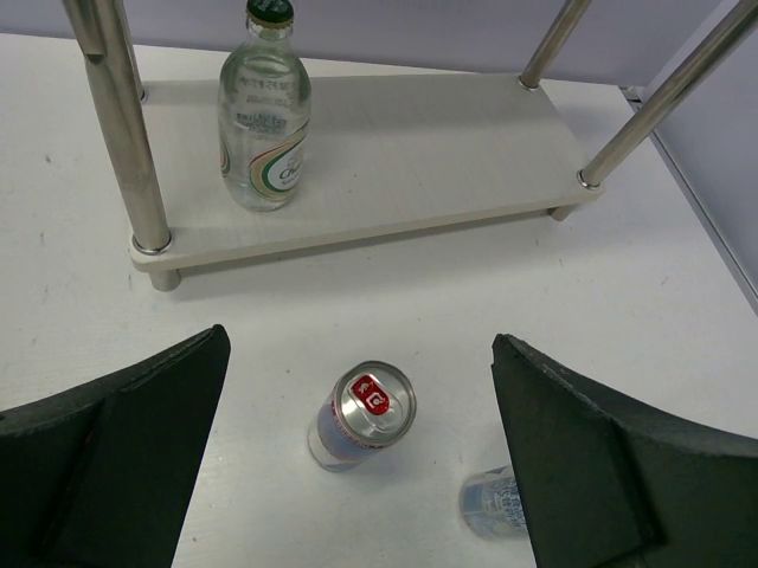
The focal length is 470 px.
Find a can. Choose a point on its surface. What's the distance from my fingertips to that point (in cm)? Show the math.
Where the fingertips would meet: at (358, 342), depth ≈ 14.9 cm
Can: at (367, 413), depth ≈ 27.4 cm
Ahead = object depth - fingertip depth = 27.4 - 14.9 = 12.5 cm
Right of the fingertips ≈ 0.0 cm
Down from the fingertips ≈ 5.7 cm
Straight-line distance = sqrt(ahead^2 + right^2 + down^2) = sqrt(12.5^2 + 0.0^2 + 5.7^2) = 13.7 cm
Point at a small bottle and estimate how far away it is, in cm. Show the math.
Pixel: (264, 89)
Edges: (218, 105), (309, 105)
Apparent size = 309 - 218 = 91 px
True size ≈ 6.2 cm
Depth = focal length * true size / apparent size = 470 * 6.2 / 91 = 32.0 cm
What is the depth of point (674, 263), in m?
0.603
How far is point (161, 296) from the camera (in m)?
0.411
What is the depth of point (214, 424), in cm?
37.3
